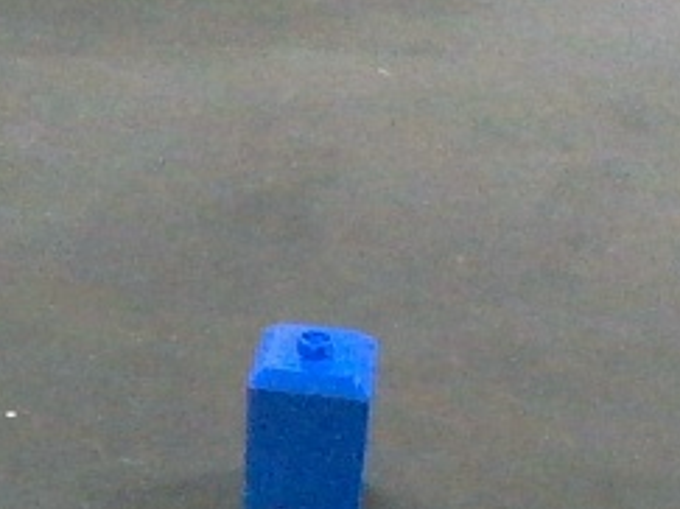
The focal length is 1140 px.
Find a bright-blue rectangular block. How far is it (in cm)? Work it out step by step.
Location: (314, 376)
Edge pixels: (248, 426), (367, 439)
Span in pixels = √((367 − 248)² + (439 − 426)²) = 120 px
Real span ≈ 4.4 cm
Depth = focal length × real span / span in pixels = 1140 × 4.4 / 120 = 41.8 cm
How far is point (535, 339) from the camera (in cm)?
59.6
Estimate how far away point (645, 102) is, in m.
0.995
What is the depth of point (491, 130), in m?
0.904
